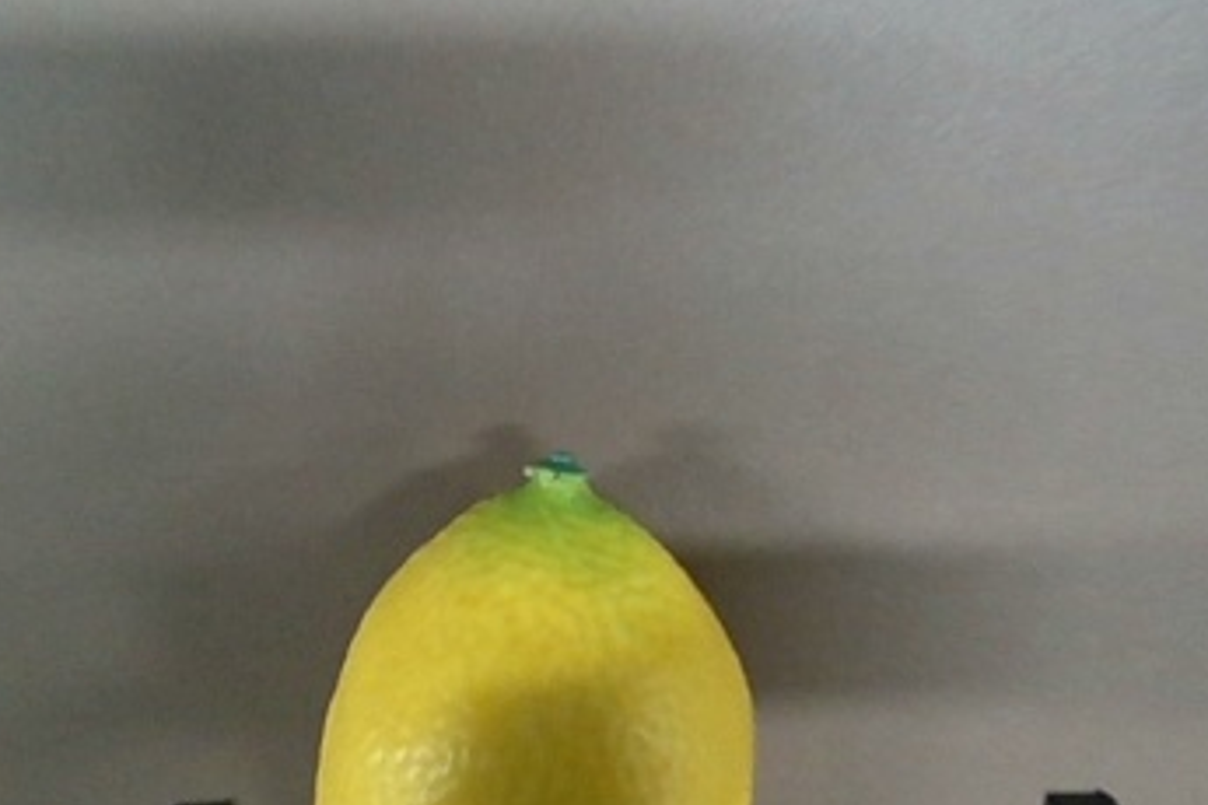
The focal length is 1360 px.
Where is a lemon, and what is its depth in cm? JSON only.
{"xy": [537, 726], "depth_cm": 15.7}
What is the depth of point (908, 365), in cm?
20.6
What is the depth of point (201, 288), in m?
0.199
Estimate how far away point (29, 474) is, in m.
0.203
